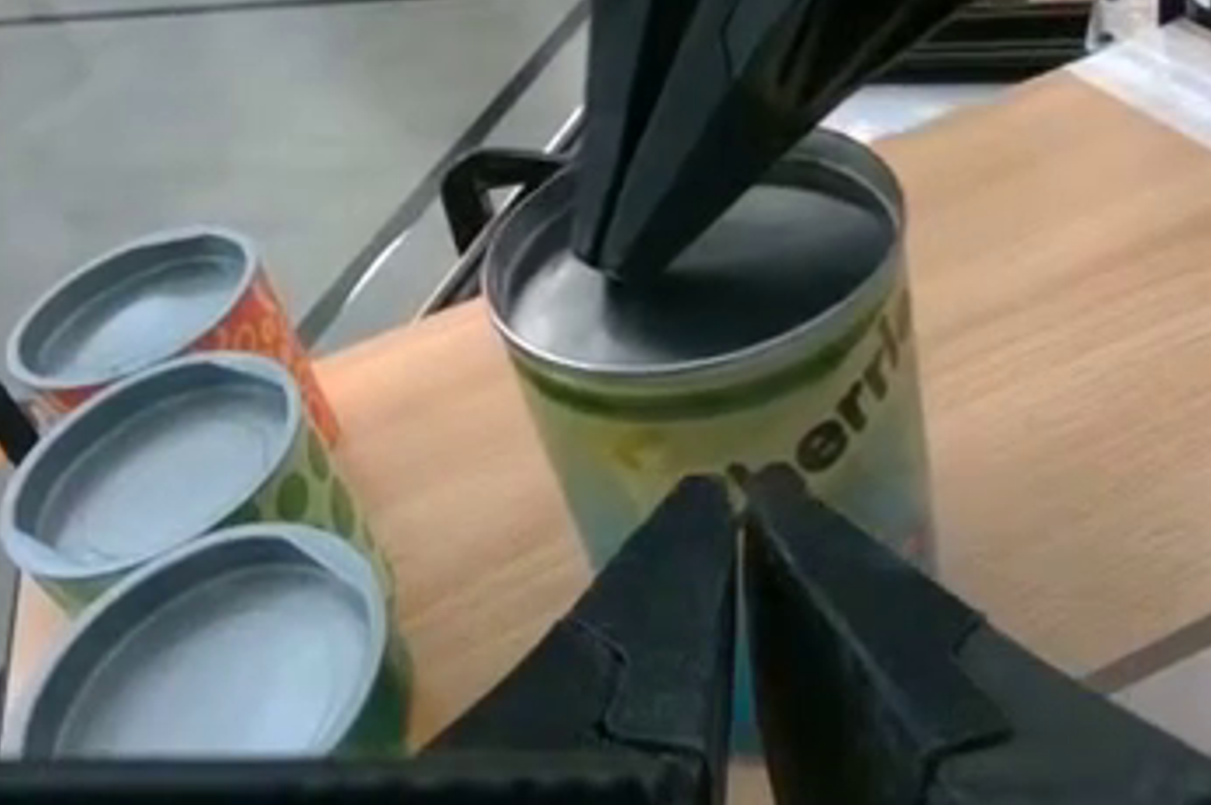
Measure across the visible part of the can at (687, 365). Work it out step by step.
Physical size ≈ 5.9 cm
Endpoints: (521, 382), (915, 344)
Size in the image = √((915 - 521)² + (382 - 344)²) = 396 px
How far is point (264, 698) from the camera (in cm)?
18.4
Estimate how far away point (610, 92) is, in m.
0.17
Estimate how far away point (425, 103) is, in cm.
286.9
